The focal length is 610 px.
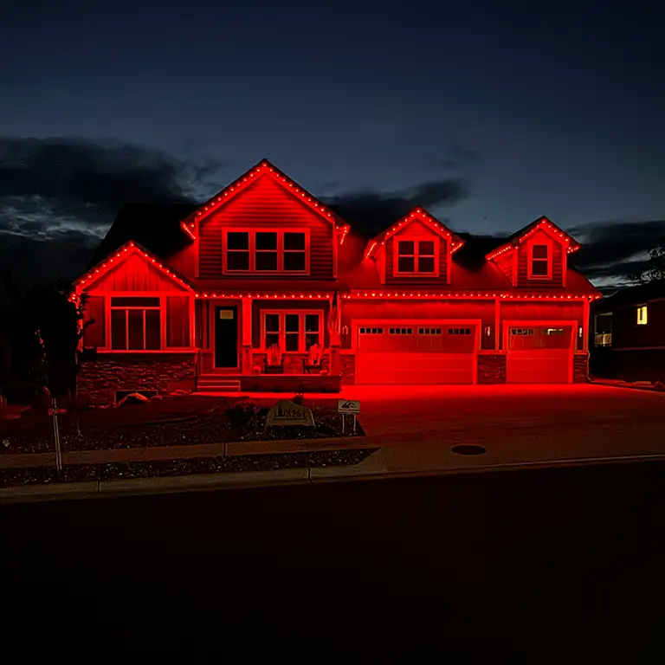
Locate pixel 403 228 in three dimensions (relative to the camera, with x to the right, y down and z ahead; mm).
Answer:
(2611, -3813, 22406)

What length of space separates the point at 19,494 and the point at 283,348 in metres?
14.5

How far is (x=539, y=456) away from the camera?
33.2 ft

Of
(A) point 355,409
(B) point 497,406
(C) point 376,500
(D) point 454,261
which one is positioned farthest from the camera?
(D) point 454,261

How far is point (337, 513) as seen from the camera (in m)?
7.02

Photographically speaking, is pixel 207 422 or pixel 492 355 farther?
pixel 492 355

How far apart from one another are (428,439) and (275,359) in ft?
33.6

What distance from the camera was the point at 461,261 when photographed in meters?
24.6

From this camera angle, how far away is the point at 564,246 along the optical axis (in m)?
23.4

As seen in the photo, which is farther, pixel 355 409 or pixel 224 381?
pixel 224 381

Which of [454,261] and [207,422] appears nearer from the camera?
[207,422]

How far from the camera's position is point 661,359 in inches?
1088

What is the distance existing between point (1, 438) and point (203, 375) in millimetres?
9345

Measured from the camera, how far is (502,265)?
24.2 m

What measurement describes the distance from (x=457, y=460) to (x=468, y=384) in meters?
13.7

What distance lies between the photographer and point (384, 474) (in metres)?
9.15

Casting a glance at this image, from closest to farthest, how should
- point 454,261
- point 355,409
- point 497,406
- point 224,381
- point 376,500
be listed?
point 376,500
point 355,409
point 497,406
point 224,381
point 454,261

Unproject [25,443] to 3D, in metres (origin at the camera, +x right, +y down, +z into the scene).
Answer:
(-5.60, 2.03, 11.18)

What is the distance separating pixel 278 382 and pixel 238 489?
480 inches

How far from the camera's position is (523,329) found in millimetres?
23578

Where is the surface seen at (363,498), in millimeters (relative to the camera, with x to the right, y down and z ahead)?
(387, 2086, 7711)

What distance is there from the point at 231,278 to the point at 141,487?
13686 mm

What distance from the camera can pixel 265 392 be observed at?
2033 centimetres
